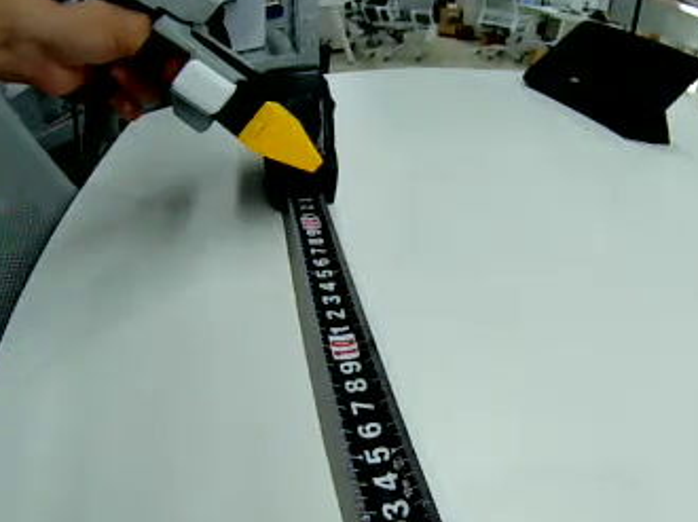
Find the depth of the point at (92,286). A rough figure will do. 25 centimetres
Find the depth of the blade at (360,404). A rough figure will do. 15 centimetres
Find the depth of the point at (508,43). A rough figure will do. 411 centimetres
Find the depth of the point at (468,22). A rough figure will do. 441 centimetres
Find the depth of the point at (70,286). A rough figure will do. 25 centimetres
